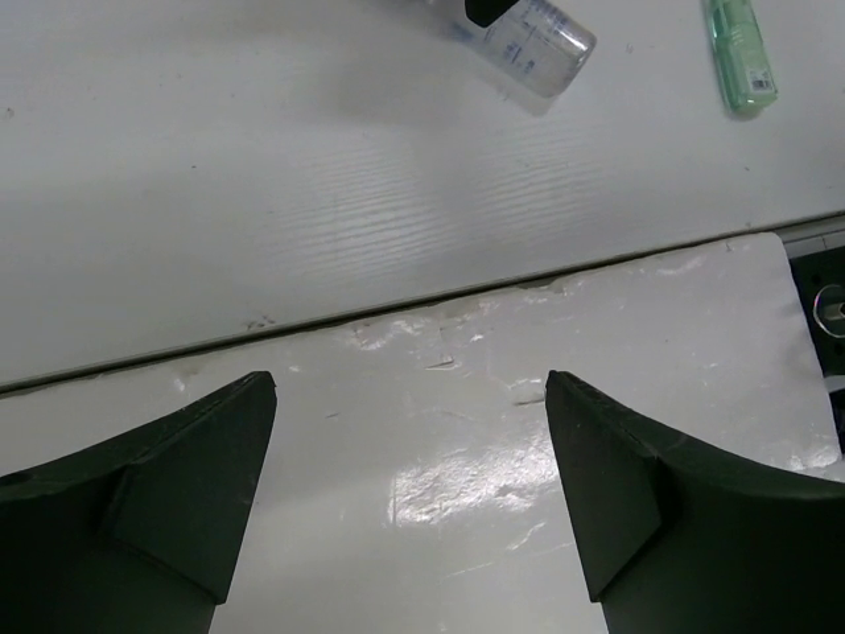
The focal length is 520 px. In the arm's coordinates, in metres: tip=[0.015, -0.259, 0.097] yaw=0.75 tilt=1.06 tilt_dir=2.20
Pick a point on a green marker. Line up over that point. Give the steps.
Green marker: pixel (749, 89)
Spot straight below the gripper: (372, 390)
Offset right in the image ≈ 0.211 m
Offset up in the image ≈ 0.168 m
Image right, in the arm's axes = (cos(yaw), sin(yaw)) = (cos(0.75), sin(0.75)) = (0.732, 0.682)
Image up, in the arm's axes = (-sin(yaw), cos(yaw)) = (-0.682, 0.732)
Move = offset right * image right + offset up * image up = 0.211 * (0.732, 0.682) + 0.168 * (-0.682, 0.732) = (0.040, 0.267) m
Target = tip + move = (0.015, -0.259) + (0.040, 0.267) = (0.055, 0.008) m
Length of the move = sqrt(0.040^2 + 0.267^2) = 0.270 m
Lined up already (within 0.02 m)? 0.270 >= 0.02, so no
